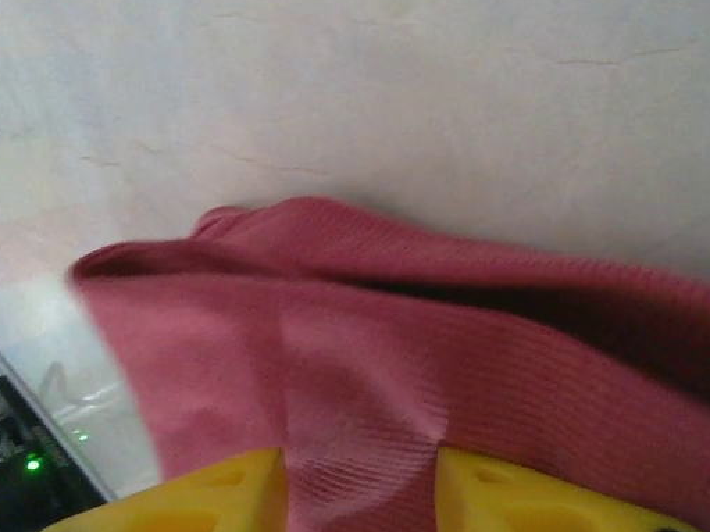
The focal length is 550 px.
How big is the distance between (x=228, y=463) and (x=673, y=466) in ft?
0.201

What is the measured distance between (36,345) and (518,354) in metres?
0.346

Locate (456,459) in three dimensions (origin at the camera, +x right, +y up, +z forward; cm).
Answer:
(1.5, -2.9, 8.3)

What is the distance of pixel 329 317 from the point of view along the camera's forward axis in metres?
0.092

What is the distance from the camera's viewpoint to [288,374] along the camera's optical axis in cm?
9.9

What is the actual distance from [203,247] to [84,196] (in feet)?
0.446

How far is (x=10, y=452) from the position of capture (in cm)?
45.3

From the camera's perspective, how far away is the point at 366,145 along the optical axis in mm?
115

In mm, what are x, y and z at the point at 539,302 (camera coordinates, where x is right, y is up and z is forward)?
(28, -6, 83)

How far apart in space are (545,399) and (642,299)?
0.062 feet

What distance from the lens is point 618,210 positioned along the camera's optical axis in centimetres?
8.6

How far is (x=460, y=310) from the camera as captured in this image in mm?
82

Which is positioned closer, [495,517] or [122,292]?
[495,517]

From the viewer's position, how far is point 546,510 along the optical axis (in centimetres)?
7.0

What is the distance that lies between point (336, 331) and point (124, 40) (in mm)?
125

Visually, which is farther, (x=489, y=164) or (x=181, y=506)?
(x=489, y=164)

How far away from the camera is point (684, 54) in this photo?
0.074 metres

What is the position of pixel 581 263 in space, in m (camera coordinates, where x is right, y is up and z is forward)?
(0.033, 0.000, 0.079)

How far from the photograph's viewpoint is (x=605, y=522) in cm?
6.5

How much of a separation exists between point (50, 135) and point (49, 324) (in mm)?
132

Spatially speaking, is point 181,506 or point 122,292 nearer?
point 181,506
